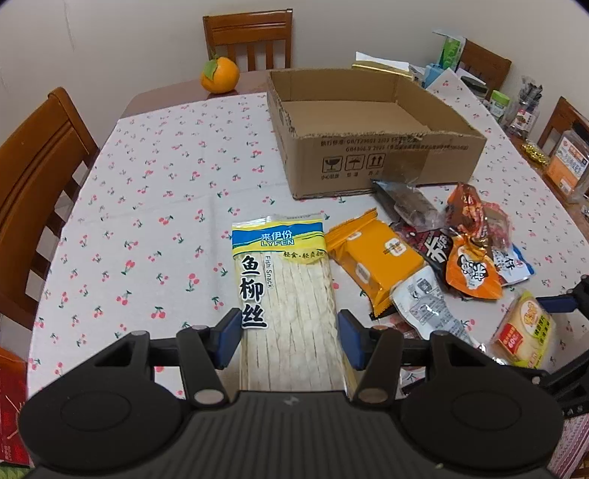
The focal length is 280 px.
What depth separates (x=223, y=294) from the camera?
225mm

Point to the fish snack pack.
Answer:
(284, 292)

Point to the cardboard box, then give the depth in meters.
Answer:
(373, 135), 0.247 meters

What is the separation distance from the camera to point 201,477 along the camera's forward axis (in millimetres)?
33

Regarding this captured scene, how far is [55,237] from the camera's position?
0.35m

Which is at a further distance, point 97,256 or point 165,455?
point 97,256

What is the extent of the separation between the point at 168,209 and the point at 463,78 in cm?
67.2

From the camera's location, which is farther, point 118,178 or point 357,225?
point 118,178

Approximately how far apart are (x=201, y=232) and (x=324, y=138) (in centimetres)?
14.9

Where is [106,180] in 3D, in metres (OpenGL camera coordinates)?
(-0.266, 0.086, -0.326)

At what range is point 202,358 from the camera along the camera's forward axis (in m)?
0.08

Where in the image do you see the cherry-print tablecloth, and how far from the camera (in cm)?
(156,192), 30.7 cm

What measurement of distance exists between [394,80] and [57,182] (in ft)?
2.06

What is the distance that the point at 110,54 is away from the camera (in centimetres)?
86.1

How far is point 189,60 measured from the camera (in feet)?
3.38

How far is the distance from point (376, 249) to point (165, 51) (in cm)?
130.9

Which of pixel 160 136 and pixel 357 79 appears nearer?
pixel 160 136

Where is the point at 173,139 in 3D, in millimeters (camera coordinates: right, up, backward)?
(-187, 156, -384)

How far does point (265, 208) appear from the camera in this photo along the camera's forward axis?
11.44 inches

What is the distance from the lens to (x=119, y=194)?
0.31m
